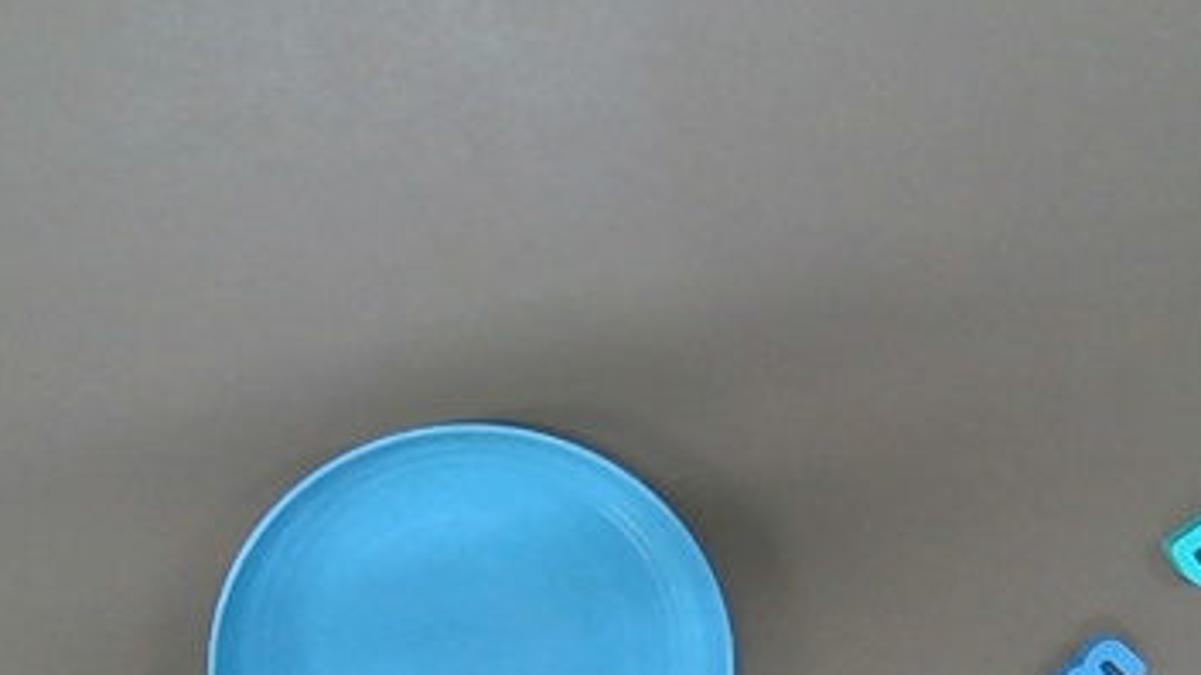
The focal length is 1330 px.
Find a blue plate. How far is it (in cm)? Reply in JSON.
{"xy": [472, 649], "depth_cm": 51.6}
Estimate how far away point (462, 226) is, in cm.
49.0
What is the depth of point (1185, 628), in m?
0.53
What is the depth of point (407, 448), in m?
0.50
